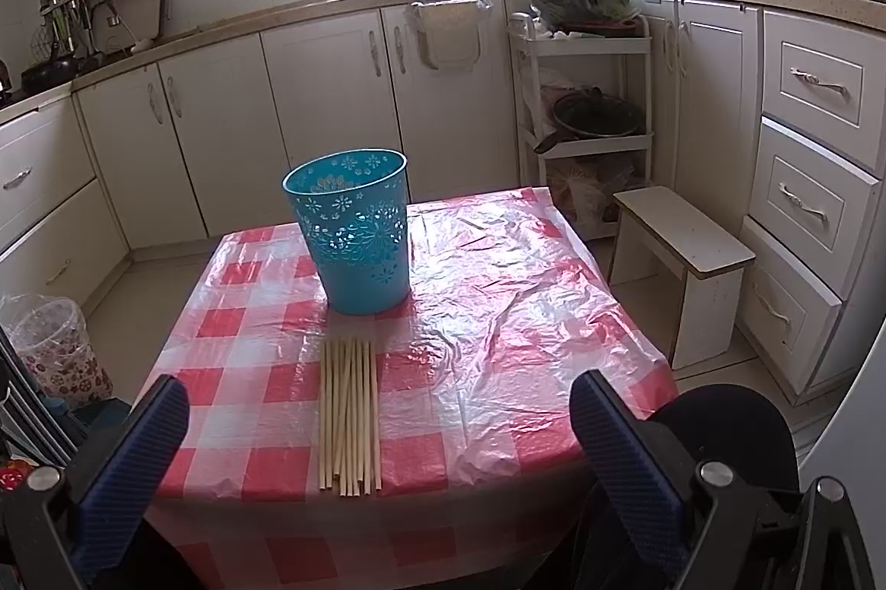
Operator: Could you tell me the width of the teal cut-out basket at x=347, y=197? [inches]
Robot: 4.3in
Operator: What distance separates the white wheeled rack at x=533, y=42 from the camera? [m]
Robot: 1.029m
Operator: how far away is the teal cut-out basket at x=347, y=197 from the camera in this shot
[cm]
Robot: 44.4cm
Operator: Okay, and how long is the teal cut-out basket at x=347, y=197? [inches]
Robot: 7.5in
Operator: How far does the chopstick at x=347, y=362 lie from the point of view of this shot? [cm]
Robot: 45.2cm
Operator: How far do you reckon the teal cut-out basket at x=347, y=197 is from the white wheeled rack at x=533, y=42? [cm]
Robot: 84.7cm
